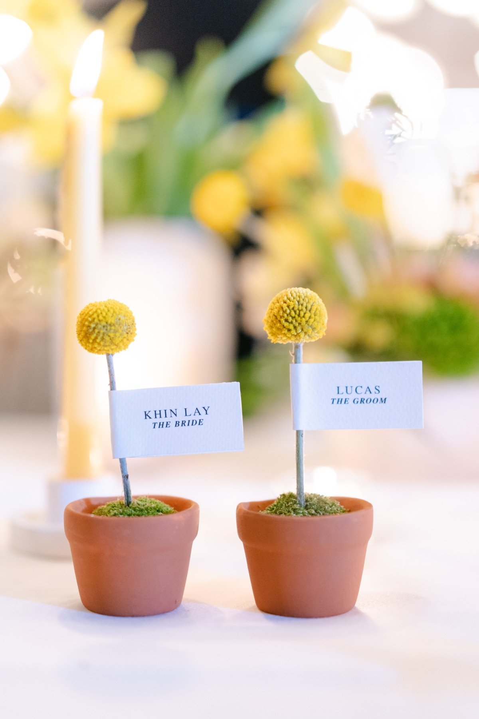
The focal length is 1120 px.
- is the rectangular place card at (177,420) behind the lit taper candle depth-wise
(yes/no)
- No
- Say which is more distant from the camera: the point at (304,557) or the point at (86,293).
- That's the point at (86,293).
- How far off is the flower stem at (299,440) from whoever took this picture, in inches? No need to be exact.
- 18 in.
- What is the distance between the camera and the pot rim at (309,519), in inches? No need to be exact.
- 17 in from the camera.
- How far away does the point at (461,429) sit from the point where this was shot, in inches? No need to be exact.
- It's roughly 28 in from the lens.
